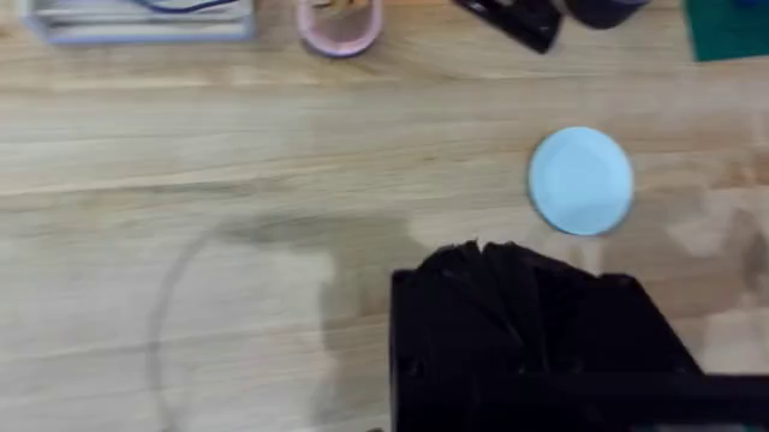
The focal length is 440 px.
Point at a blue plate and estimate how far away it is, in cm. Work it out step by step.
Location: (580, 169)
Opposite edges: (580, 127), (580, 234)
Span in the image = 234 − 127 = 107 px
True span ≈ 11.3 cm
Depth = focal length × true span ÷ span in the image = 440 × 11.3 ÷ 107 = 46.5 cm
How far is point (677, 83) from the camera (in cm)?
49.6
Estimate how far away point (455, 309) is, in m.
0.148
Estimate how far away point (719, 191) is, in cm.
49.0
